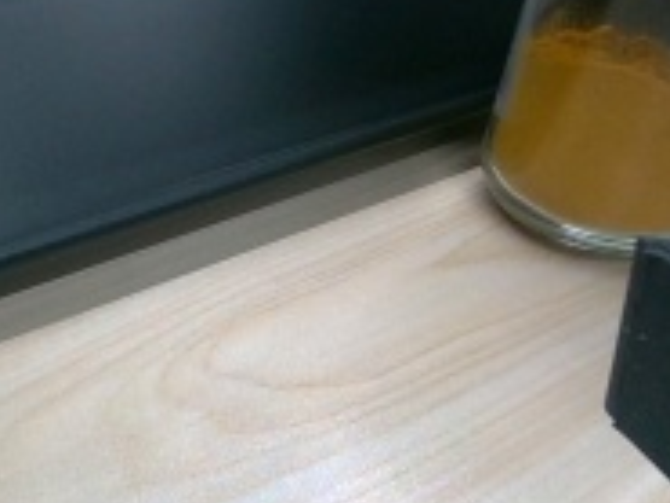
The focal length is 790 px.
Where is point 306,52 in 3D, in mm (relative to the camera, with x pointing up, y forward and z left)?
(68, 271, 10)

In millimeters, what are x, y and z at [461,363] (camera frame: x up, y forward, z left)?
(-26, 193, -28)

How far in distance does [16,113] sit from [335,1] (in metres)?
0.145

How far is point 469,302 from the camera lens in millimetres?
211

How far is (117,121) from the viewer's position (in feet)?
0.719

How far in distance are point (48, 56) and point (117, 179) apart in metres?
0.077

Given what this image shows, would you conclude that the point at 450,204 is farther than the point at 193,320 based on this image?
Yes

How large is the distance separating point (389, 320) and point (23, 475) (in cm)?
9.4

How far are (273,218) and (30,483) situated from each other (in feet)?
0.339

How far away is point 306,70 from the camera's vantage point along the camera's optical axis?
25.9cm

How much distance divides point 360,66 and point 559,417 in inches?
5.19

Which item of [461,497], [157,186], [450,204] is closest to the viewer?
[461,497]

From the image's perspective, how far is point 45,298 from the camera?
18.3 cm

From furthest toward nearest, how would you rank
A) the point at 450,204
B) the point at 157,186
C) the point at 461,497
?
1. the point at 450,204
2. the point at 157,186
3. the point at 461,497

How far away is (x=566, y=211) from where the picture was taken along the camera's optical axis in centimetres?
24.3

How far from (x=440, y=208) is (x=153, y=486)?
0.126 meters

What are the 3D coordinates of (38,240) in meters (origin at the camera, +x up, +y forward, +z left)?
(0.002, 0.170, 0.067)

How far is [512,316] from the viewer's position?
20.9cm

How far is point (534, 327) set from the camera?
20.7cm

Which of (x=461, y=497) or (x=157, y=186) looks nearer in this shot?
(x=461, y=497)

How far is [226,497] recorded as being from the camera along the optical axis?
15.2 centimetres

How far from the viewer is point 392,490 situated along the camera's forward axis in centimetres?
16.1
